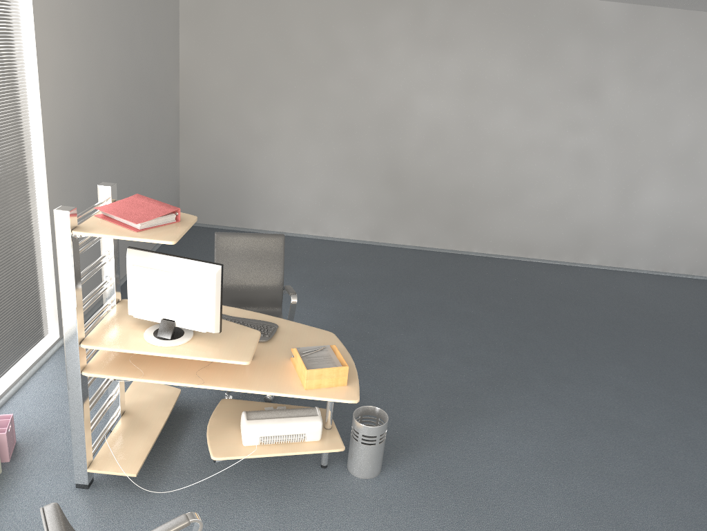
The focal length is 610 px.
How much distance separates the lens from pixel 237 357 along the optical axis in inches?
119

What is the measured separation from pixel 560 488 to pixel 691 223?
4984mm

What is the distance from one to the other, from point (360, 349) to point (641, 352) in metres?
2.58

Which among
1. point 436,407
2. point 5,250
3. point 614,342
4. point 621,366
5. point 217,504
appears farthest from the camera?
point 614,342

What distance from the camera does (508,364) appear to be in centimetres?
507

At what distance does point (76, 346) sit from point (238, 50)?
15.5ft

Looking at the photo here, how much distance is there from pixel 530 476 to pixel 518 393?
37.5 inches

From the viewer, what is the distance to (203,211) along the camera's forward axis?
751cm

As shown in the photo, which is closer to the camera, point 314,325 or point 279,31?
point 314,325

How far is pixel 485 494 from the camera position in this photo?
3584 mm

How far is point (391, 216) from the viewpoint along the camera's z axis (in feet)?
24.5

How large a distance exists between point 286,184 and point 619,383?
168 inches

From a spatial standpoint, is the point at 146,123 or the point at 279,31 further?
the point at 279,31

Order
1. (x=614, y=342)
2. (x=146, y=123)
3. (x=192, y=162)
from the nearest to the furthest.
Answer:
(x=614, y=342) < (x=146, y=123) < (x=192, y=162)

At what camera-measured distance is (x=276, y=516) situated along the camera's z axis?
3.27 m

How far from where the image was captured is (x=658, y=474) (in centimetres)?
392

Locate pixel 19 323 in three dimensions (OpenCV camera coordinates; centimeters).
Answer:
(-228, 39, 419)

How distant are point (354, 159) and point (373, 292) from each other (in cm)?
184

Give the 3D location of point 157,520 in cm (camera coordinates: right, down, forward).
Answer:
(-101, 131, 316)

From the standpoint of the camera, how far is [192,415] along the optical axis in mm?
4011

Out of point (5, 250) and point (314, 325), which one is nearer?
point (5, 250)

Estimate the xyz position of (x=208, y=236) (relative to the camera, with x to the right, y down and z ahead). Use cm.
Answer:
(-171, -34, 723)

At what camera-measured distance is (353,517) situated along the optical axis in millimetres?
3313
